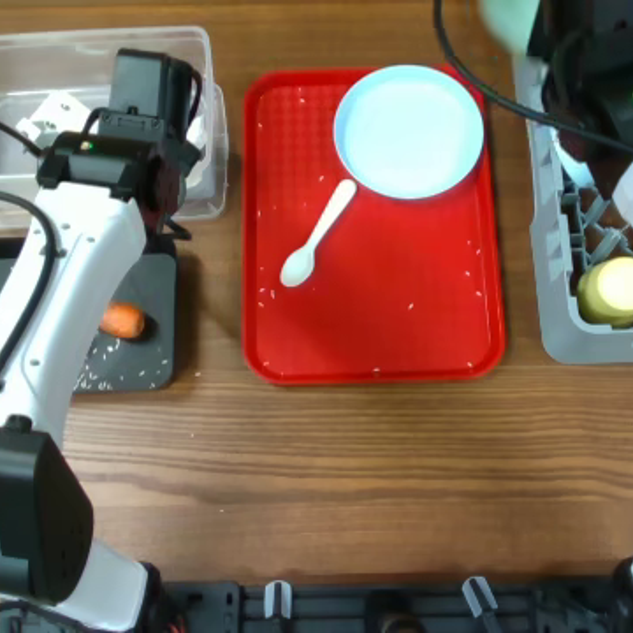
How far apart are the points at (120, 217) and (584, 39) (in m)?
0.317
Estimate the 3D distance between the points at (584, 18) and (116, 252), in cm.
33.7
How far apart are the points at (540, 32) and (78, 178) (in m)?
0.377
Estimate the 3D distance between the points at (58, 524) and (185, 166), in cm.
38.5
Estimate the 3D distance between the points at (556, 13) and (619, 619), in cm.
51.4
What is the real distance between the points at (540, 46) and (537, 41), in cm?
0.5
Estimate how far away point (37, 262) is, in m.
0.486
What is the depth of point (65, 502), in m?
0.450
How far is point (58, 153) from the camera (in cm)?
54.1
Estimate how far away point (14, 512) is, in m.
0.421
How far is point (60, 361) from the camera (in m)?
0.465
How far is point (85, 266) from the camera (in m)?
0.491
